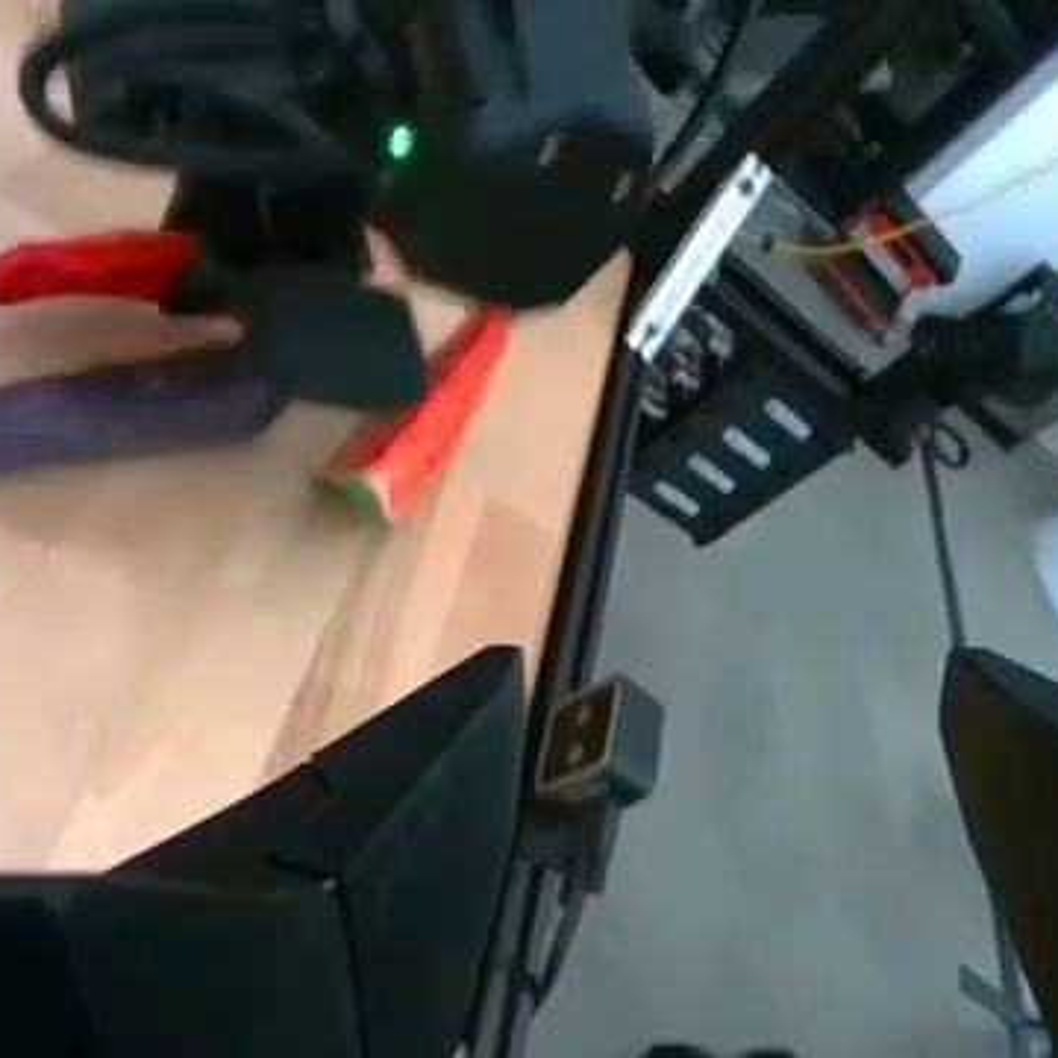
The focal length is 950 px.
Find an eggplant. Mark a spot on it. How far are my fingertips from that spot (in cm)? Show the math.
Where the fingertips would meet: pixel (726, 704), depth ≈ 11.0 cm
Eggplant: pixel (195, 398), depth ≈ 34.6 cm
Forward = object depth - fingertip depth = 34.6 - 11.0 = 23.6 cm
Right of the fingertips ≈ -17.2 cm
Down from the fingertips ≈ -7.0 cm
Straight-line distance = sqrt(forward^2 + right^2 + down^2) = sqrt(23.6^2 + (-17.2)^2 + (-7.0)^2) = 30.0 cm
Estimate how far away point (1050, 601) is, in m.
3.808
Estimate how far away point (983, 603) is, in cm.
326.2
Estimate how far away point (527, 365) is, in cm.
55.9
